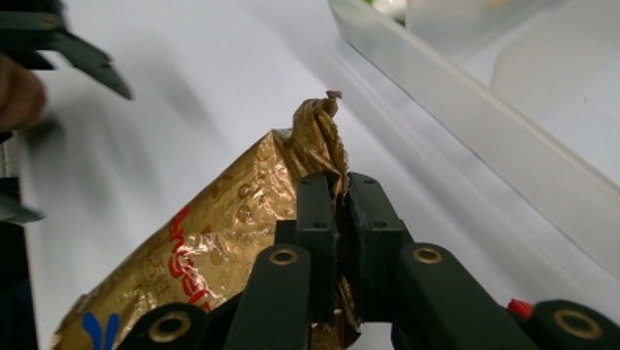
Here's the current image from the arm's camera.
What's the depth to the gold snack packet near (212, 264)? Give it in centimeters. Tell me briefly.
Somewhere near 11.1 centimeters.
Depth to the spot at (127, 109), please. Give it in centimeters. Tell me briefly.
Looks like 25.4 centimeters.
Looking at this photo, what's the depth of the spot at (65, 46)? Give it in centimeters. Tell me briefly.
I'd estimate 17.1 centimeters.
